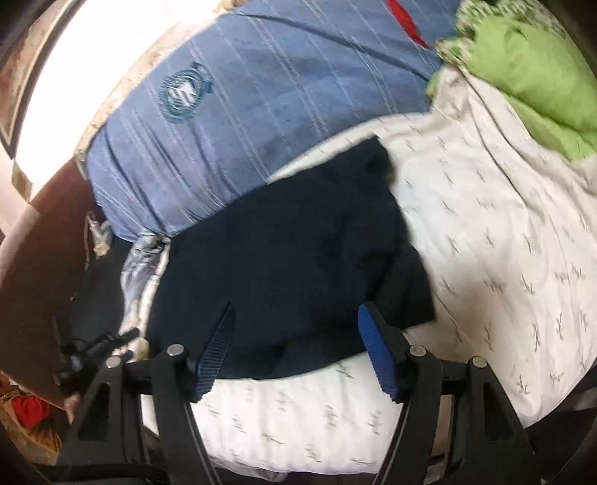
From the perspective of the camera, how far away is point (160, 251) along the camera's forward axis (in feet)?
1.964

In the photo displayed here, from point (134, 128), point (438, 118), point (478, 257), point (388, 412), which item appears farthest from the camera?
point (134, 128)

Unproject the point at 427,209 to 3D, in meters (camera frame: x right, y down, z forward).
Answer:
(0.156, -0.042, 0.236)

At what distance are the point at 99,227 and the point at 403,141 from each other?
93.1 cm

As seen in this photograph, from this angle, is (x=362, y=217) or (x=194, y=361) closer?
(x=194, y=361)

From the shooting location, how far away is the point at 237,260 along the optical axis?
0.959 feet

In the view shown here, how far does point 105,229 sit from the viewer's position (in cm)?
61.3

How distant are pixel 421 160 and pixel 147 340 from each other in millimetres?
526

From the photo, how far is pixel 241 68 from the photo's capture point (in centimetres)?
37.4

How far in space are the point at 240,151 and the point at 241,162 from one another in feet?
0.085

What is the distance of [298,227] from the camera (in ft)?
0.887

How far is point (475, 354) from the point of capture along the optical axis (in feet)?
0.424

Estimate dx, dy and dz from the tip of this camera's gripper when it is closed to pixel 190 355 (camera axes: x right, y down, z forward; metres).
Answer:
(-0.040, 0.005, -0.057)

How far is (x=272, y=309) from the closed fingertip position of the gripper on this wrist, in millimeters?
115

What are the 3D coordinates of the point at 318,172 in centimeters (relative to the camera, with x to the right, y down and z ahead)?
(3.3, -10.5, 31.7)

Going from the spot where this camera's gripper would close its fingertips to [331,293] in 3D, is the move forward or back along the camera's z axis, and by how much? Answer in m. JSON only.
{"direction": "forward", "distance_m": 0.084}

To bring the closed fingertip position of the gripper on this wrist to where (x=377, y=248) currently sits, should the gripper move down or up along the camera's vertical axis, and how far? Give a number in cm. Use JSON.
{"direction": "up", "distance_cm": 3.3}

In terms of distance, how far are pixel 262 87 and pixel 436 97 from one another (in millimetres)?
372

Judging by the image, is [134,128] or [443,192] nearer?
[443,192]

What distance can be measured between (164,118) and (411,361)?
635 millimetres

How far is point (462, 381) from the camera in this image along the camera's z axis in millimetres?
55

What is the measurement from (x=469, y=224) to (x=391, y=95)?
32.8cm

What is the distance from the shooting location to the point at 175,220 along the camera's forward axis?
56.9 centimetres

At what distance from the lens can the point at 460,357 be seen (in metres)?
0.137

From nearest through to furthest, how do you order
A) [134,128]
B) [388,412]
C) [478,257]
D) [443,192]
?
[388,412] → [478,257] → [443,192] → [134,128]

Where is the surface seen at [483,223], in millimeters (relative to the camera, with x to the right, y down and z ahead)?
(205, -24, 186)

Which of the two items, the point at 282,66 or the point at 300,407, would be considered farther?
the point at 282,66
